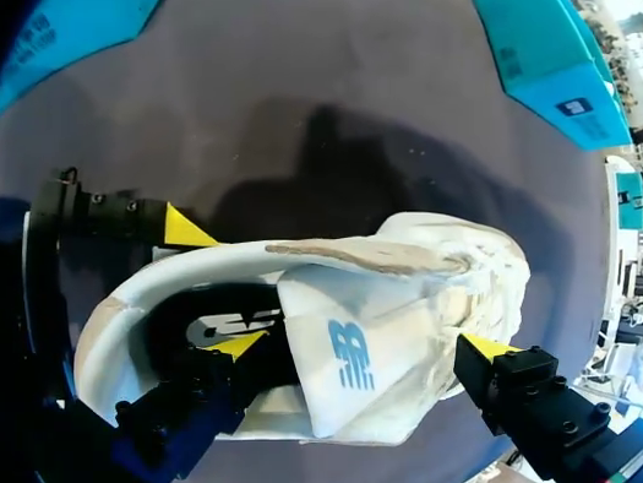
the spot at pixel (x=151, y=152) z-depth = 14.3 cm.
the spot at pixel (x=492, y=437) z-depth = 25.9 cm.
camera-nearest of the spot at pixel (x=353, y=129) and the spot at pixel (x=194, y=234) = The spot at pixel (x=194, y=234).
depth order the spot at pixel (x=225, y=54) vs the spot at pixel (x=447, y=440) - farther = The spot at pixel (x=447, y=440).
the spot at pixel (x=534, y=140) distance from viewpoint = 25.0 cm.
true distance the spot at pixel (x=225, y=54) to the spot at pixel (x=534, y=140) = 38.7 cm.
